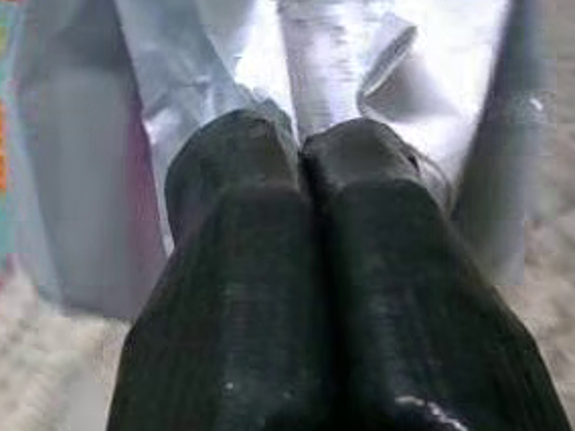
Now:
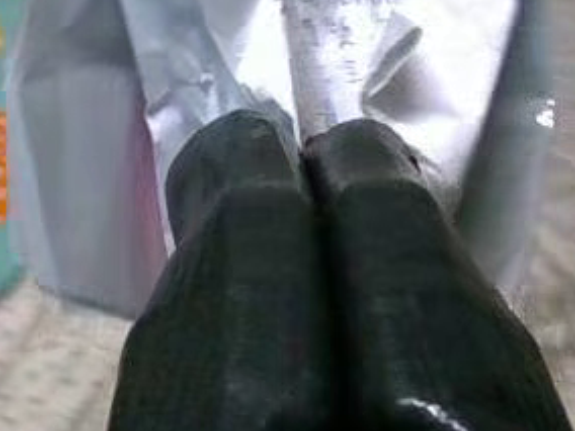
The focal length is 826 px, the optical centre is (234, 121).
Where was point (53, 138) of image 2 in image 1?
moved
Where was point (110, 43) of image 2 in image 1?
moved
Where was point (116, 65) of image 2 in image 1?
moved
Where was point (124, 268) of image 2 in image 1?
moved
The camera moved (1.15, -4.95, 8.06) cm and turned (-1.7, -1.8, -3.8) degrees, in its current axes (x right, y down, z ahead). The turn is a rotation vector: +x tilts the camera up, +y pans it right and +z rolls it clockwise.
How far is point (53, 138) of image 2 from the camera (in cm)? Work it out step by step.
In image 1: it moved, so can't triangulate
Depth by eye ≈ 13.2 cm
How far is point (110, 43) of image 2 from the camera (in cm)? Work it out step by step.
In image 1: it moved, so can't triangulate
Depth by eye ≈ 13.2 cm
